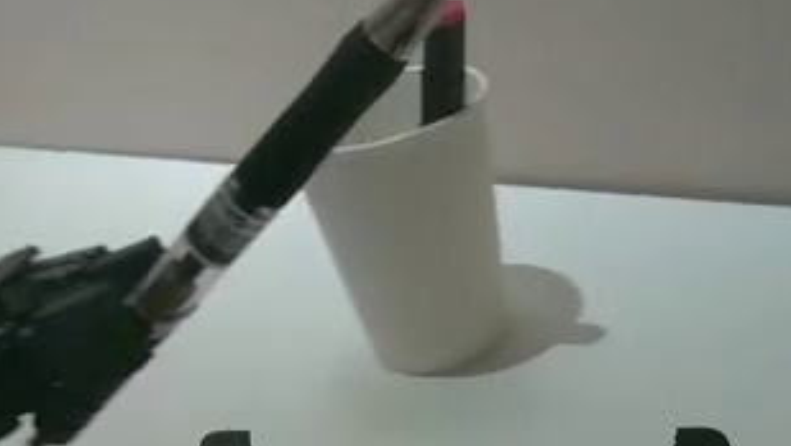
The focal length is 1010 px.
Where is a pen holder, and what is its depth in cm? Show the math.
Position in the image: (403, 201)
Opposite edges: (324, 228), (494, 214)
Apparent size = √((494 − 324)² + (228 − 214)²) = 171 px
Physical size ≈ 6.8 cm
Distance = focal length × physical size ÷ apparent size = 1010 × 6.8 ÷ 171 = 40.2 cm
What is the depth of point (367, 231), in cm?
39.0
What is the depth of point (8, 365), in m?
0.21
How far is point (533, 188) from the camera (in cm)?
57.6
